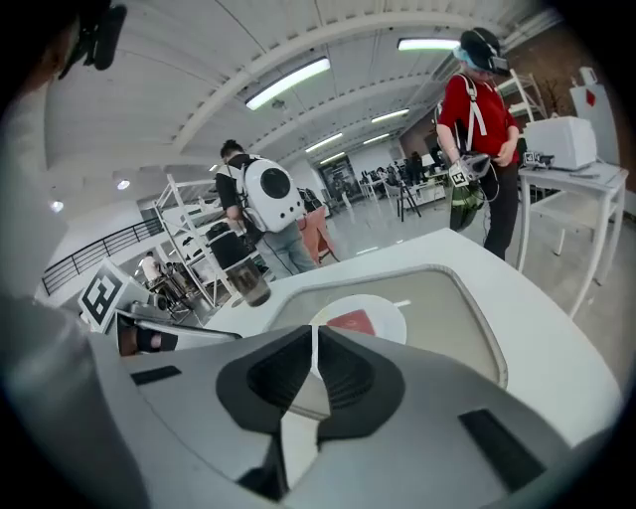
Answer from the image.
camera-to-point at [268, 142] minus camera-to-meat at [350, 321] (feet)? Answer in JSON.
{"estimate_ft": 9.5}
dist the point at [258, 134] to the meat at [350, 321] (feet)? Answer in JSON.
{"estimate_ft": 13.4}
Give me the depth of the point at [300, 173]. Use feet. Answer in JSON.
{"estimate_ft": 15.7}
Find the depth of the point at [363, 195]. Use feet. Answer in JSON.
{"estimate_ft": 16.1}
